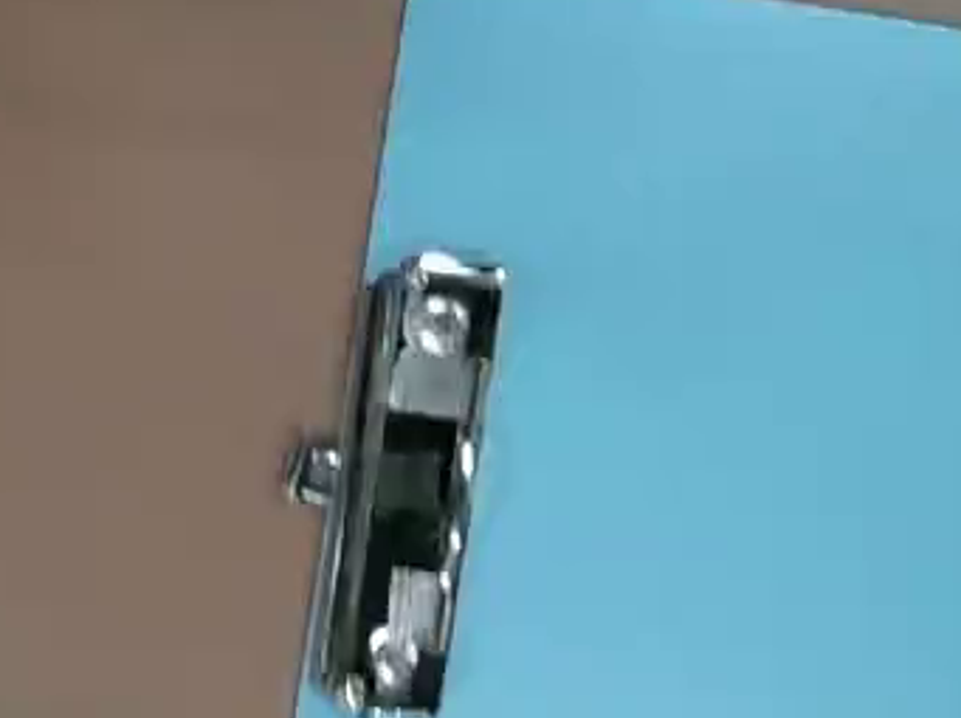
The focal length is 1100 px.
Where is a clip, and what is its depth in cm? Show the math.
Location: (407, 485)
Endpoints: (345, 706), (417, 253)
Apparent size = sqrt((417 - 345)**2 + (706 - 253)**2) = 459 px
Physical size ~ 9.5 cm
Depth = focal length * physical size / apparent size = 1100 * 9.5 / 459 = 22.8 cm
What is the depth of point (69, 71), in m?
0.223
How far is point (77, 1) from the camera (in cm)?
22.1
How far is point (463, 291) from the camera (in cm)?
21.7
